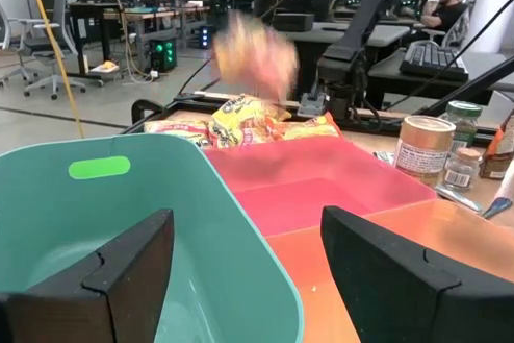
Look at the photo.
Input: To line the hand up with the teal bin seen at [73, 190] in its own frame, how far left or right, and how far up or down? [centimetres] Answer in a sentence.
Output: In the gripper's own frame, pointing the fingers straight at the teal bin seen at [73, 190] calls for a shift of 15.5 cm left and 9.3 cm down.
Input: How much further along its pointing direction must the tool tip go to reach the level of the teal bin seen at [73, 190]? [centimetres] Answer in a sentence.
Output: Ignoring sideways offset, the teal bin seen at [73, 190] is ahead of the fingertips along the gripper's axis by 21.6 cm.
